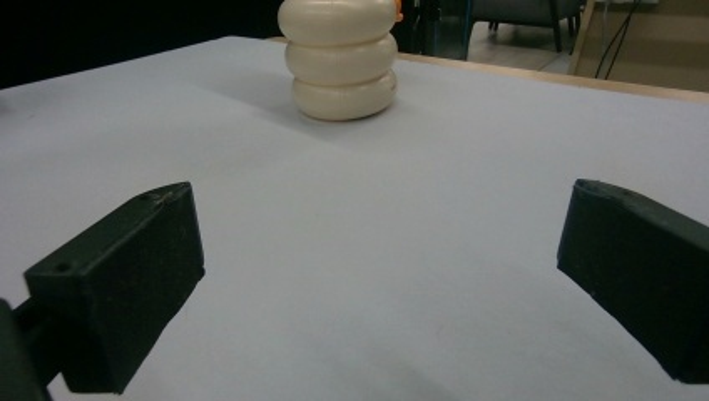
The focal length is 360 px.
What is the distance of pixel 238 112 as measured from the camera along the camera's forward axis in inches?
14.51

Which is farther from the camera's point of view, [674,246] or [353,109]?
[353,109]

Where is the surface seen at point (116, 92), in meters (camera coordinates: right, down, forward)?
(-0.297, -0.134, 0.450)

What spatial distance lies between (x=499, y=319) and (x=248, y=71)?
453 mm

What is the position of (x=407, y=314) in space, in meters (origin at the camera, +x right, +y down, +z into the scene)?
(0.023, 0.051, 0.160)

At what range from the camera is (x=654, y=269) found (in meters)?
0.066

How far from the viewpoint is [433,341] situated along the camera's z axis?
149 mm

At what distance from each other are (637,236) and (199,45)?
71.6 centimetres

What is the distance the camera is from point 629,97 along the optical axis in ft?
1.094

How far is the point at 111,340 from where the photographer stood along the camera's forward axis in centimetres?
6.1

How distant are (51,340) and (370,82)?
297 millimetres

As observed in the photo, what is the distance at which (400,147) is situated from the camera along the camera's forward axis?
286 mm

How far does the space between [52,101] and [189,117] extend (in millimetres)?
214

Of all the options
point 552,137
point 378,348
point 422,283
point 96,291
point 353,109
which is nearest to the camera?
point 96,291

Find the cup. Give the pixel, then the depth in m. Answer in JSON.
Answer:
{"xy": [341, 59], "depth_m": 0.299}

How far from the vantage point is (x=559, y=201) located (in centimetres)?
21.6

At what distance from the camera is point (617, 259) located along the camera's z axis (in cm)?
7.3

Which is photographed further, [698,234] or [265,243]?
[265,243]
